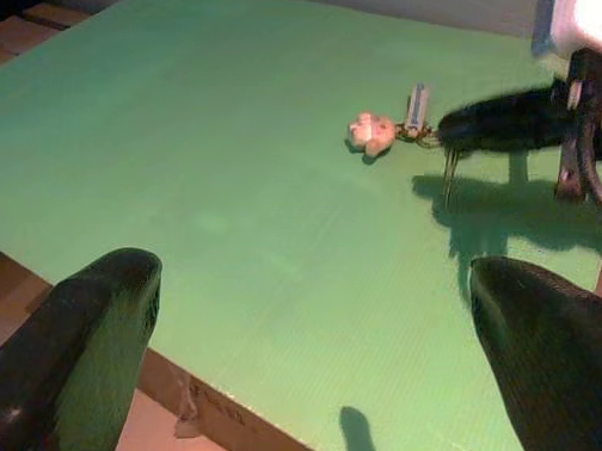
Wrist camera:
Input: Can you see whether pixel column 109, row 389 or pixel column 370, row 320 is farther from the camera?
[a] pixel column 109, row 389
[b] pixel column 370, row 320
Output: b
Input: Pixel column 600, row 431 from pixel column 179, row 289, distance?
[a] 26.4 cm
[b] 17.5 cm
Output: a
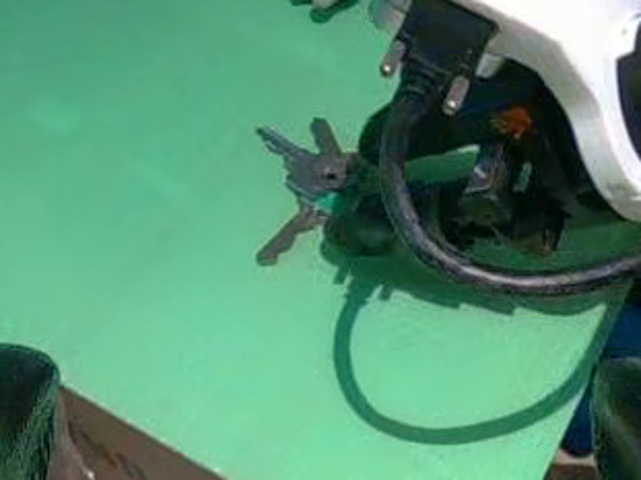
Input: Can you see whether pixel column 411, row 81 or pixel column 273, row 237 is farther from the camera?
[a] pixel column 411, row 81
[b] pixel column 273, row 237
Output: b
Input: Pixel column 273, row 237 from pixel column 359, row 262, distance?
[a] 3.3 cm
[b] 6.0 cm
Output: a
